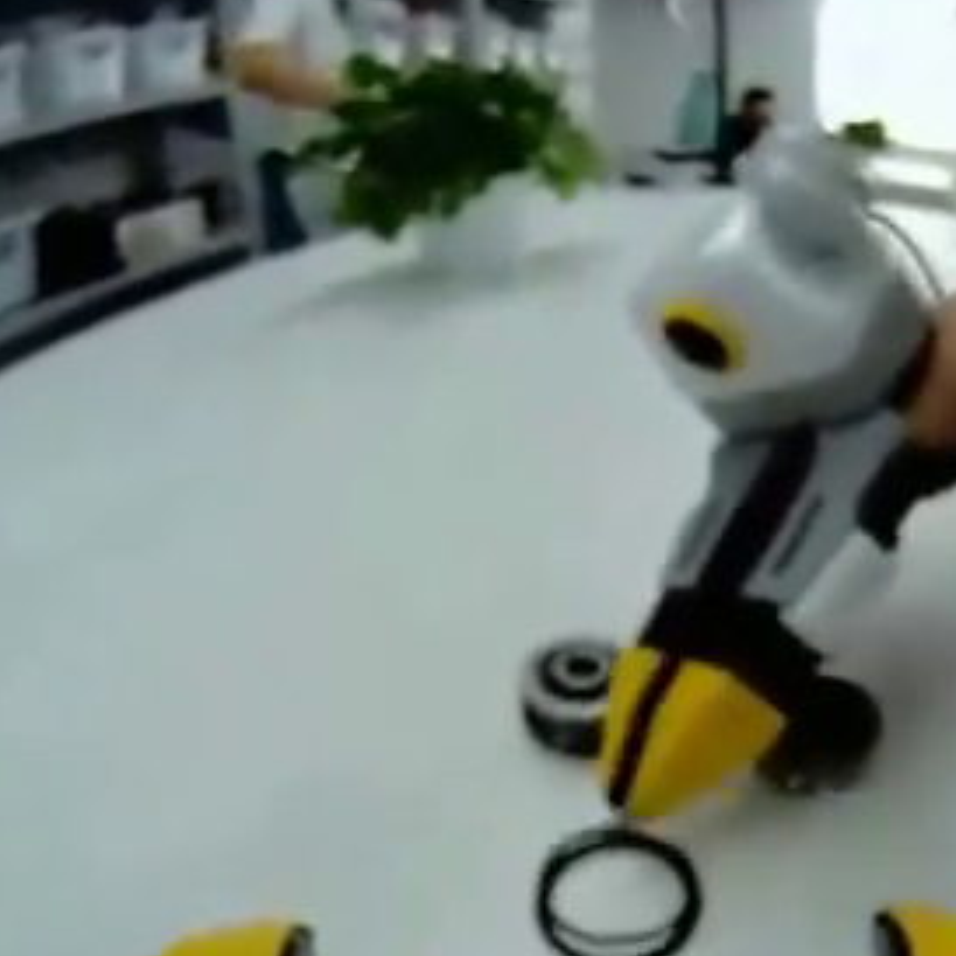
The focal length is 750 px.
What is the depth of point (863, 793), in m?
0.222
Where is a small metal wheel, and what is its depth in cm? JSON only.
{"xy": [565, 677], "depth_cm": 24.6}
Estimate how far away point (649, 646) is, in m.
0.229
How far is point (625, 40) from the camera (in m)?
3.938
